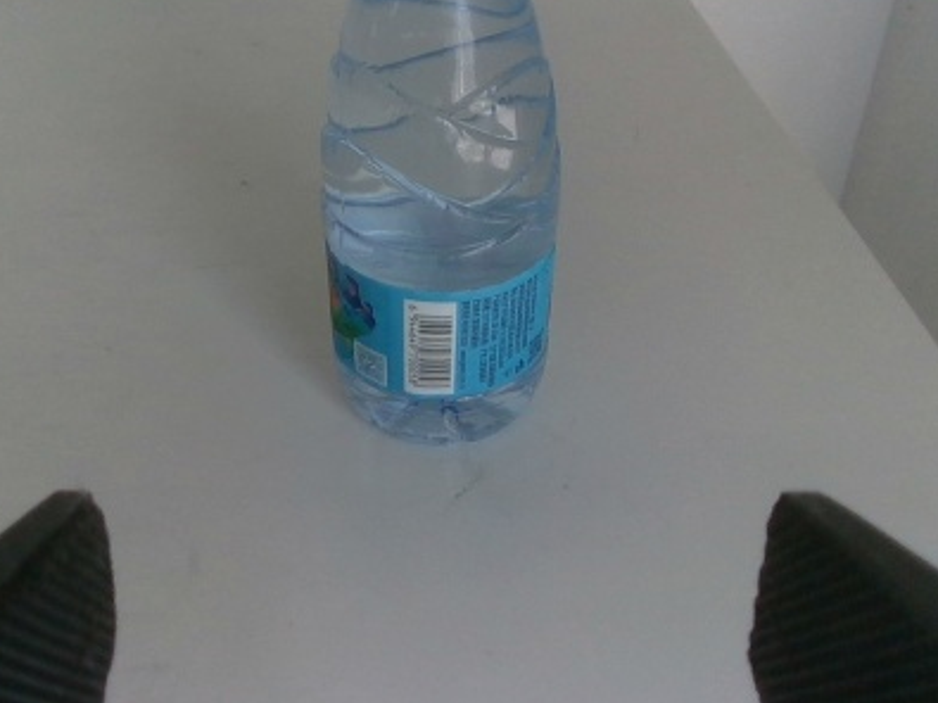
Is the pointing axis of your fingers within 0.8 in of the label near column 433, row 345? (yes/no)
No
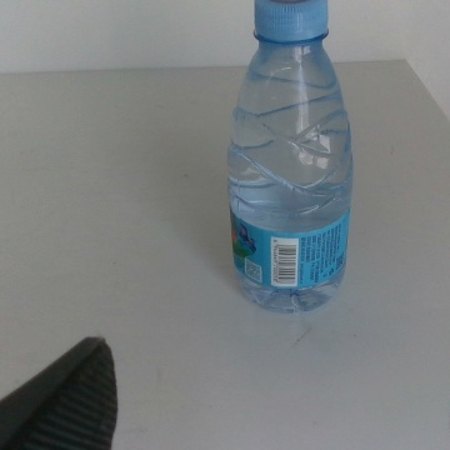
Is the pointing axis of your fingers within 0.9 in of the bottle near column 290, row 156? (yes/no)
Yes
